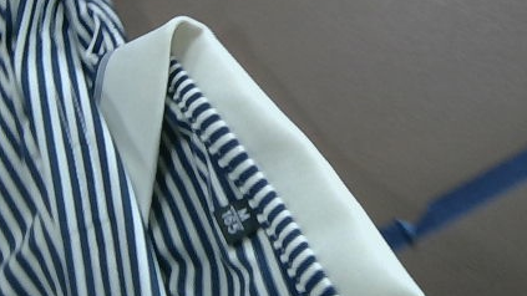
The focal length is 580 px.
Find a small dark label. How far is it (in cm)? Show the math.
Location: (237, 220)
Edges: (229, 206), (245, 237)
Size in the image = √((245 - 229)² + (237 - 206)²) = 35 px
True size ≈ 1.2 cm
Depth = focal length × true size / size in the image = 580 × 1.2 / 35 = 19.9 cm
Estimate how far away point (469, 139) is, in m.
0.208
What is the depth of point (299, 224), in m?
0.195
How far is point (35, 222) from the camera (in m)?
0.222
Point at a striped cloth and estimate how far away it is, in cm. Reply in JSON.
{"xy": [51, 276], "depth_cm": 21.2}
